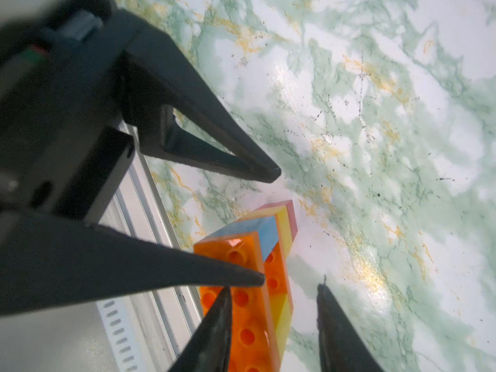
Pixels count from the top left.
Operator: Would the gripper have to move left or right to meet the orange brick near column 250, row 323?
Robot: Confirmed: left.
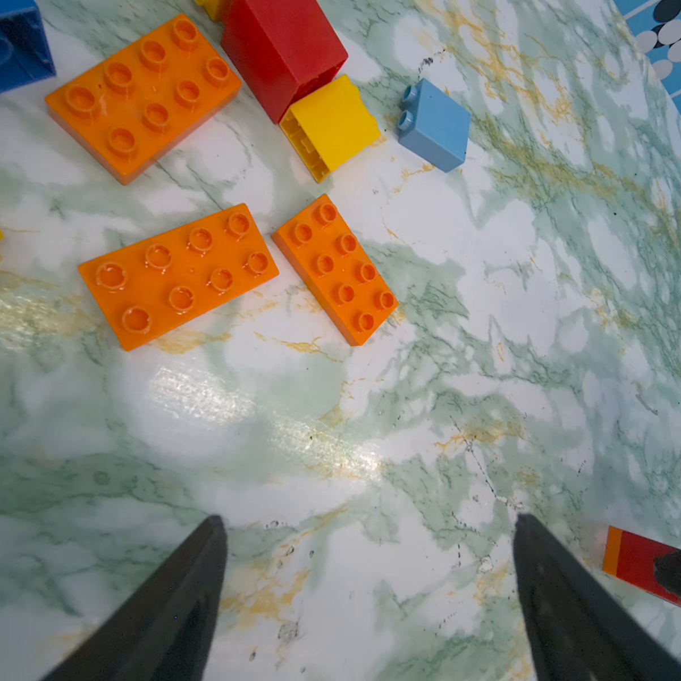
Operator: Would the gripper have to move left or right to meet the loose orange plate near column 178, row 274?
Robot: Confirmed: left.
